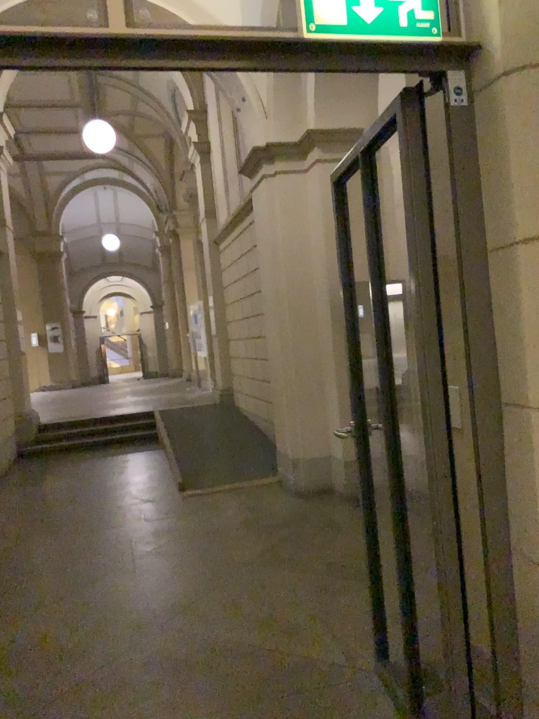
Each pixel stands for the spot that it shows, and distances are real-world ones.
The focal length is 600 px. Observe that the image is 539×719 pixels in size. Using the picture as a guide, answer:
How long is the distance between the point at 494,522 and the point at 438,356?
47 cm

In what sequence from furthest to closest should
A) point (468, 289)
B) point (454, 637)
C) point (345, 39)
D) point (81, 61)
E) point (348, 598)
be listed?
point (348, 598), point (454, 637), point (468, 289), point (345, 39), point (81, 61)

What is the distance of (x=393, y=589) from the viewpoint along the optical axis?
7.30 feet

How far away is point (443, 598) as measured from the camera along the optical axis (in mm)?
1765

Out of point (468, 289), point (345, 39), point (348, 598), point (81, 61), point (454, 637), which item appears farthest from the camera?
point (348, 598)

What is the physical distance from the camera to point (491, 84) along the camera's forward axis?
148 centimetres

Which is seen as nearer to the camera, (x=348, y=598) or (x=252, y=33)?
(x=252, y=33)

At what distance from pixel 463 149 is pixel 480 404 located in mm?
679

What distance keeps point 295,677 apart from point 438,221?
1955mm

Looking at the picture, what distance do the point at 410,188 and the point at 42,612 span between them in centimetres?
305

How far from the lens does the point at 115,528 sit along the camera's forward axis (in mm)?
4766

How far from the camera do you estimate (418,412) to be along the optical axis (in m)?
1.85

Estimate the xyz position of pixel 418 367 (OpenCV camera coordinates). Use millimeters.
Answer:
(444, 48, 1774)

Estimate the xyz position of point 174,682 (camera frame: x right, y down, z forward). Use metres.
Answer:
(-0.40, 1.41, 2.56)

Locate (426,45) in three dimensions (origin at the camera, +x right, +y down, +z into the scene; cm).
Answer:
(40, -77, 151)

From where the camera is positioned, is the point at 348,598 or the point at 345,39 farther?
the point at 348,598

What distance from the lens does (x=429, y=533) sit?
190 centimetres

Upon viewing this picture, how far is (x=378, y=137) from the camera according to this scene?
1.90 meters

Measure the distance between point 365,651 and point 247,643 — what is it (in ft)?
1.82

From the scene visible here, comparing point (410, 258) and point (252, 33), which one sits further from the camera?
point (410, 258)

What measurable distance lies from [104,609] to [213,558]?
0.82 meters

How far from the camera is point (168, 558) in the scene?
4.00m

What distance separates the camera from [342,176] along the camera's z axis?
2100mm
